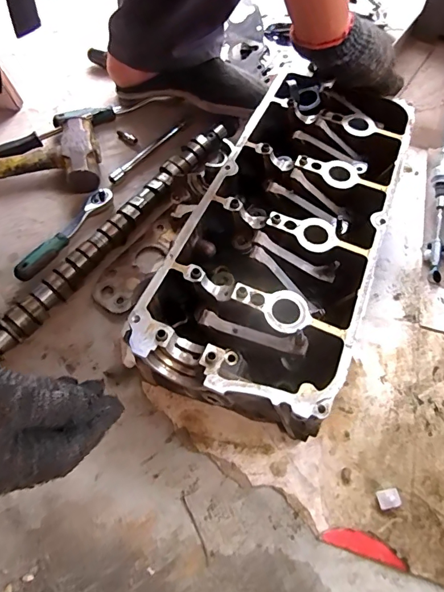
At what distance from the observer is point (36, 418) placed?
27.3 cm

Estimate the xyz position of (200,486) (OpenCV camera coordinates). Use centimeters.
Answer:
(-1.9, 16.5, 40.2)

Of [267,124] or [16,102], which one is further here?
[16,102]

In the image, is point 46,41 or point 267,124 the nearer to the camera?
point 267,124

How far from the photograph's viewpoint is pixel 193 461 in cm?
41.0

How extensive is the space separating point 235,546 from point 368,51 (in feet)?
1.612

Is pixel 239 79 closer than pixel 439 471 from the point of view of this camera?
No

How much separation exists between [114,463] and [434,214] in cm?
46.9

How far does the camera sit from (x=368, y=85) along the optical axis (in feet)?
1.473

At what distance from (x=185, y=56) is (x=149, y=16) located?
66 millimetres

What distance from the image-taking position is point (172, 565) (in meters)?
0.377

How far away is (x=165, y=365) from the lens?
340 mm

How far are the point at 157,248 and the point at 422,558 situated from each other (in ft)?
1.268

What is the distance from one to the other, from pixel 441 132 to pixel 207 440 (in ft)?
1.711

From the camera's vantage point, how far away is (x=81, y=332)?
46.1cm

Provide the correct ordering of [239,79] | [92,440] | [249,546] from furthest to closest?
[239,79]
[249,546]
[92,440]

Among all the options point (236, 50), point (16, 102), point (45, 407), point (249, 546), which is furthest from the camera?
point (236, 50)

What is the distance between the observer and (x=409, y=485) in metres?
0.407

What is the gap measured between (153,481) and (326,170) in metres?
0.336

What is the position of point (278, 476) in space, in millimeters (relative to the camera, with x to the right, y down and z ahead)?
(50, 158, 406)

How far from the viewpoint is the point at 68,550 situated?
381 millimetres

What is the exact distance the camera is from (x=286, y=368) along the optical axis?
14.52 inches

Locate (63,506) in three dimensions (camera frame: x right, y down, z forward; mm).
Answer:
(-137, 177, 393)
